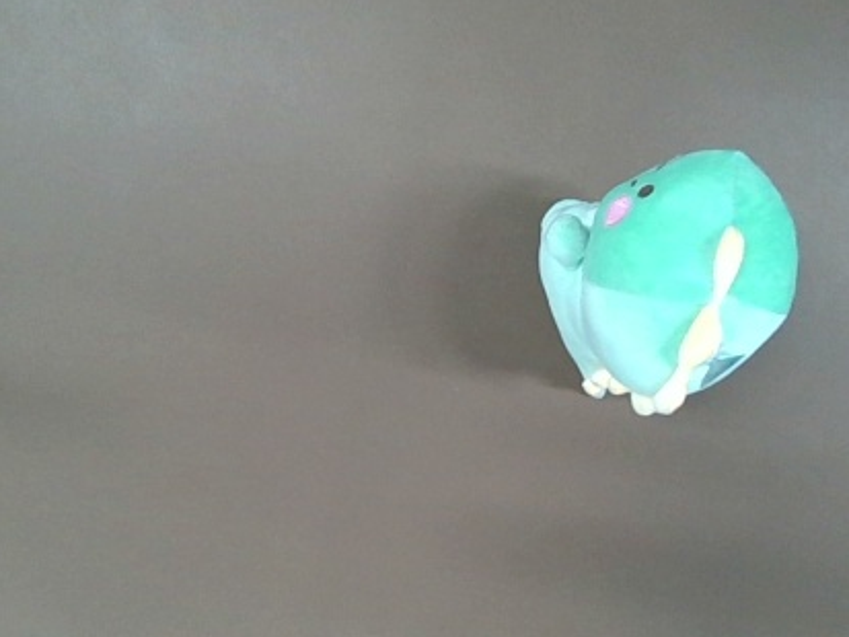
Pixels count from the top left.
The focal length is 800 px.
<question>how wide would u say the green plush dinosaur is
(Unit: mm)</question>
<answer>109 mm.</answer>
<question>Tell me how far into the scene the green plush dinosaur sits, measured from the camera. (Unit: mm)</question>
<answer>379 mm.</answer>
